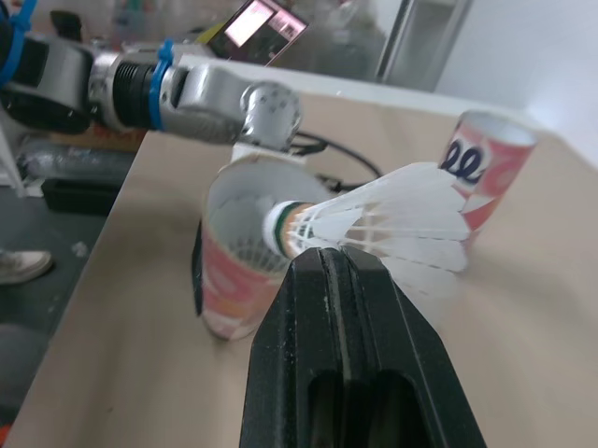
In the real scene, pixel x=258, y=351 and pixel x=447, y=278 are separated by 74 millimetres, point to point.
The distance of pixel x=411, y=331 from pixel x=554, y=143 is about 817 millimetres.
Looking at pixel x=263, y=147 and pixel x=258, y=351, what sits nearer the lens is pixel x=258, y=351.
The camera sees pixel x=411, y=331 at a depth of 64 millimetres.
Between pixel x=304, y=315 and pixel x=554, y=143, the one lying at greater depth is pixel x=554, y=143.
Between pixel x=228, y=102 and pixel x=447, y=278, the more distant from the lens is pixel x=228, y=102.
